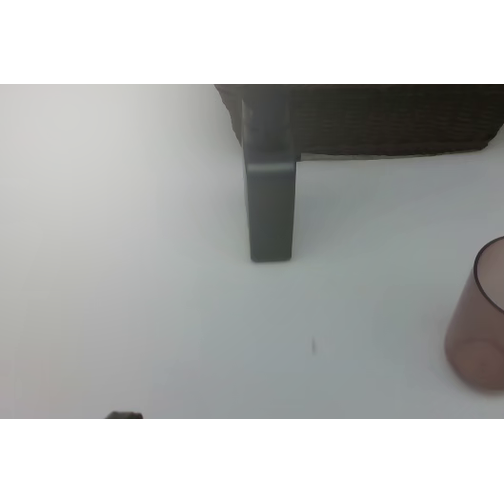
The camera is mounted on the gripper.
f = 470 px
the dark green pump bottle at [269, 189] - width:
1.4 in
